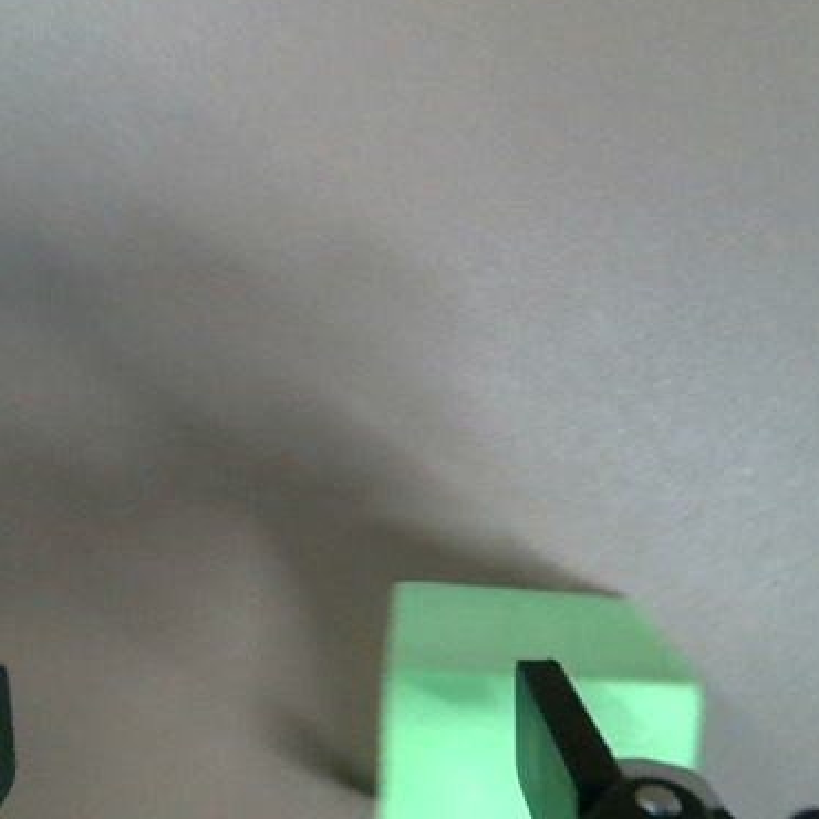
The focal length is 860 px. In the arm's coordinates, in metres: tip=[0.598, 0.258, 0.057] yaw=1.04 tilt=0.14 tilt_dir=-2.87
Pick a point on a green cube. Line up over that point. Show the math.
Green cube: pixel (454, 766)
Going straight down, the gripper lands at: (300, 587)
Gap right in the picture ≈ 0.036 m
Gap up in the picture ≈ -0.018 m
Picture right, in the arm's axes = (cos(yaw), sin(yaw)) = (cos(1.04), sin(1.04)) = (0.506, 0.862)
Picture up, in the arm's axes = (-sin(yaw), cos(yaw)) = (-0.862, 0.506)
Move = gap right × picture right + gap up × picture up = 0.036 × (0.506, 0.862) + (-0.018) × (-0.862, 0.506) = (0.034, 0.022) m
New position = tip + move = (0.598, 0.258) + (0.034, 0.022) = (0.632, 0.280) m
Distance to move = √(0.034² + 0.022²) = 0.040 m
Lined up to begin with (within 0.02 m)? 0.040 ≥ 0.02, so no
